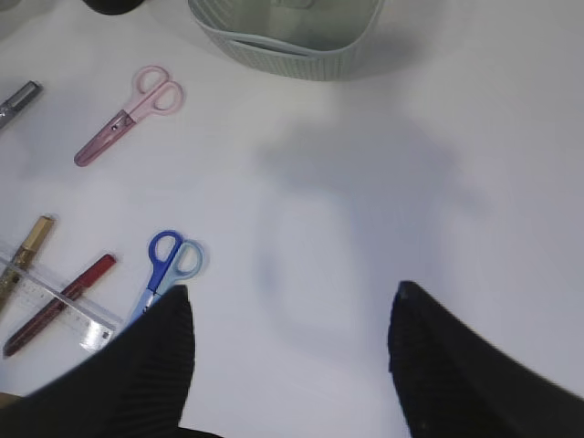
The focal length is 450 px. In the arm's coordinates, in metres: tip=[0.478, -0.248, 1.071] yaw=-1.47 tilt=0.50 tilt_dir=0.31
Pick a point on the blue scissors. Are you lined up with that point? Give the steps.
Blue scissors: at (165, 268)
Spot straight below the gripper: (319, 249)
Offset right in the image ≈ -0.139 m
Offset up in the image ≈ -0.016 m
Image right, in the arm's axes = (cos(yaw), sin(yaw)) = (cos(-1.47), sin(-1.47)) = (0.101, -0.995)
Image up, in the arm's axes = (-sin(yaw), cos(yaw)) = (0.995, 0.101)
Move = offset right × image right + offset up × image up = -0.139 × (0.101, -0.995) + (-0.016) × (0.995, 0.101) = (-0.030, 0.137) m
Target = tip + move = (0.478, -0.248) + (-0.030, 0.137) = (0.448, -0.111) m
Length of the move = √((-0.030)² + 0.137²) = 0.140 m
Lined up (within 0.02 m)? 0.140 ≥ 0.02, so no
